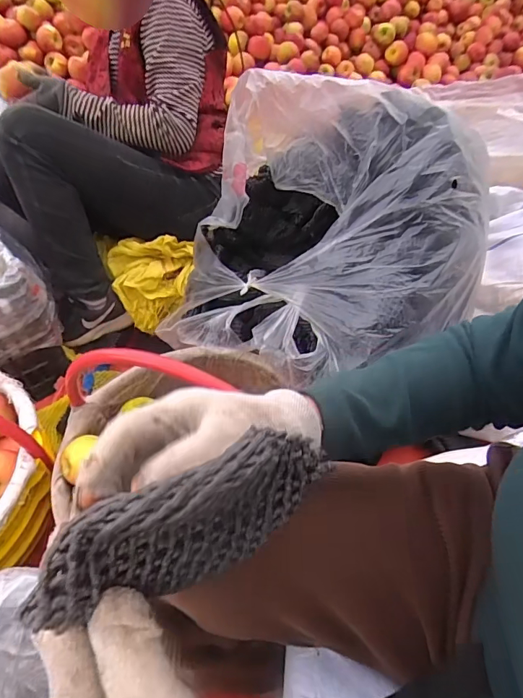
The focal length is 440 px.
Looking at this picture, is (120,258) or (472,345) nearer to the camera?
(472,345)

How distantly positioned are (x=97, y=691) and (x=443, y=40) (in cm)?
237.6

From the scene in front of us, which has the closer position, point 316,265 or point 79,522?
point 79,522

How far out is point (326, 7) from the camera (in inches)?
66.50

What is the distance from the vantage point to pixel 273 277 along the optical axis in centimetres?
70.6

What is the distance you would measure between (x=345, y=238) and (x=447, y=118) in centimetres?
20.7

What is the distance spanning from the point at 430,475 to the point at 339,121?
469 mm

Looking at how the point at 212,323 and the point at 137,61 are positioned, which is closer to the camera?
the point at 212,323

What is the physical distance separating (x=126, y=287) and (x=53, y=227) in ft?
0.589

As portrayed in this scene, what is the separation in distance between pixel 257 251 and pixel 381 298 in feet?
1.169

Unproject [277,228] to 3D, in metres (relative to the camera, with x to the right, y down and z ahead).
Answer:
(0.031, -0.231, 0.845)

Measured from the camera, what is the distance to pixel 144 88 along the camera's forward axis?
2.957ft

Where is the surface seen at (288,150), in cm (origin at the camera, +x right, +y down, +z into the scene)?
(4.2, -30.5, 67.5)

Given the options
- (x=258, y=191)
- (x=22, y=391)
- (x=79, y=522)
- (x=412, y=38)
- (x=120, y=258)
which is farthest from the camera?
(x=412, y=38)

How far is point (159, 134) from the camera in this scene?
91.0 cm

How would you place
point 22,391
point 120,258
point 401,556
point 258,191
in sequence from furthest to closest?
point 120,258, point 258,191, point 22,391, point 401,556

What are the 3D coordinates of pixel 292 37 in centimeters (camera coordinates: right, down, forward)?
(11.3, -114.6, 160.9)

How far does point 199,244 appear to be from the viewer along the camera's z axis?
2.564 ft

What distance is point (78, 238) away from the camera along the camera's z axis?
89.7 cm

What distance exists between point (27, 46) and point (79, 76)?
0.221 metres

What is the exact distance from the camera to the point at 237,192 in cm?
74.2

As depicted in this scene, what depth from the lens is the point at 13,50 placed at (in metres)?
1.427

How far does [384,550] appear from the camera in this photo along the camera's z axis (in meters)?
0.328
